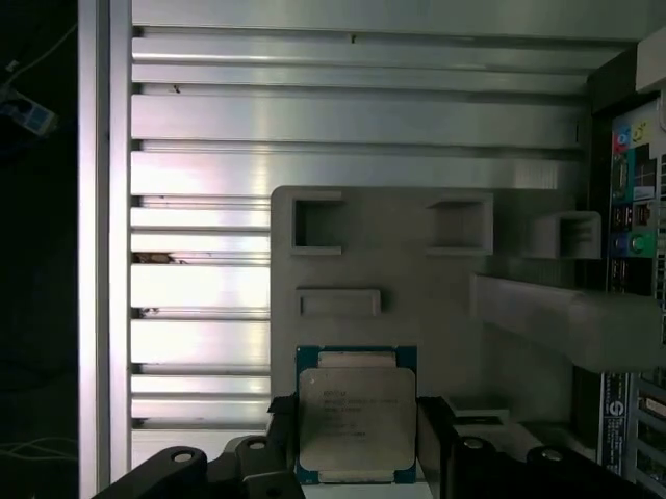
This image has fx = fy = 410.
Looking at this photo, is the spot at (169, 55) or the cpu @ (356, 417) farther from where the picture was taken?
the spot at (169, 55)
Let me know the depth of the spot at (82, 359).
0.288 metres
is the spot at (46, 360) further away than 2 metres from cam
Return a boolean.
false
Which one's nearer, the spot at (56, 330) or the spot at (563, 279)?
the spot at (563, 279)
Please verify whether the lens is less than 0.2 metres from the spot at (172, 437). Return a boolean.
false
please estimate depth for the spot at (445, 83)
0.293 metres
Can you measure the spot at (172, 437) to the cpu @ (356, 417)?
0.209 metres
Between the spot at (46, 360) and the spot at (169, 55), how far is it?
1.116 metres
